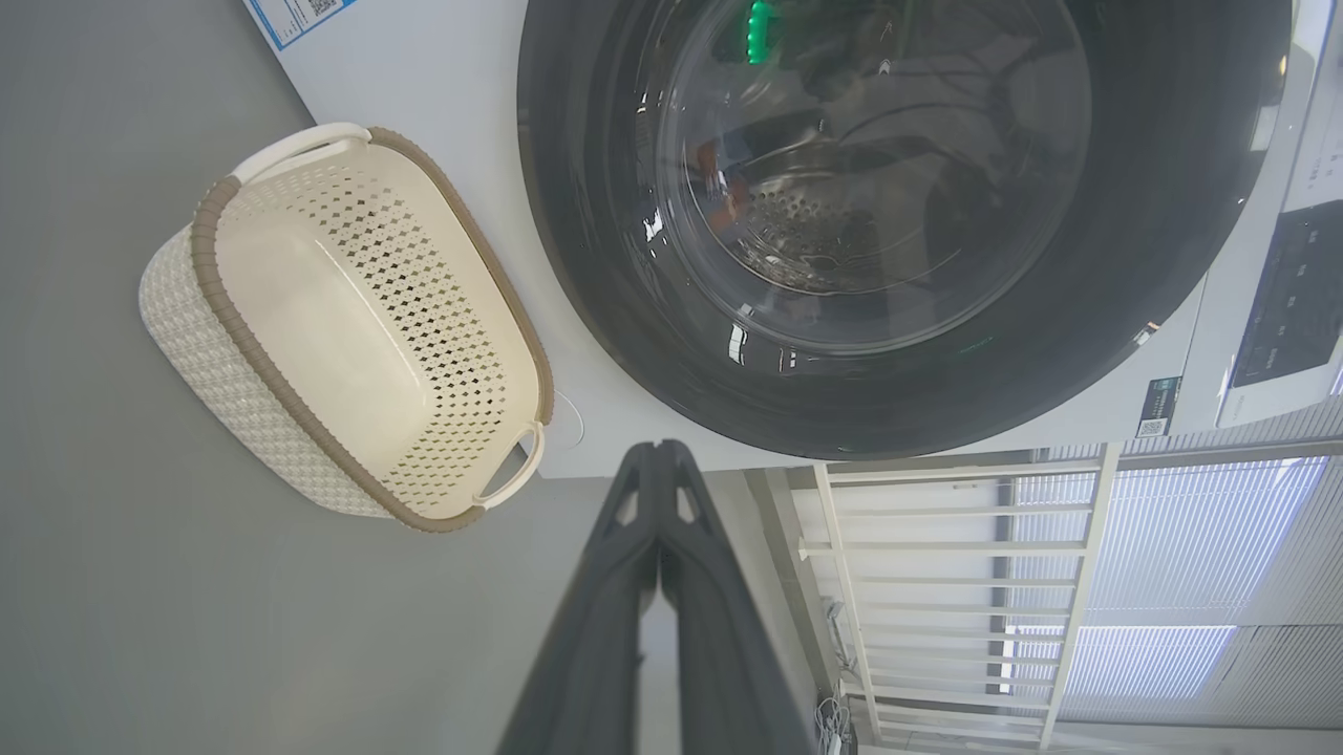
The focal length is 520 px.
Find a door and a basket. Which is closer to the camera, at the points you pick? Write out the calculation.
Door: at (587, 261), depth ≈ 39.5 cm
Basket: at (210, 347), depth ≈ 27.8 cm
Compare the depths: 27.8 < 39.5
Closer: basket
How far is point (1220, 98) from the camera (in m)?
0.250
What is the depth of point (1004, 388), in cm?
37.8
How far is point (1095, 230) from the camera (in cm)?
31.7
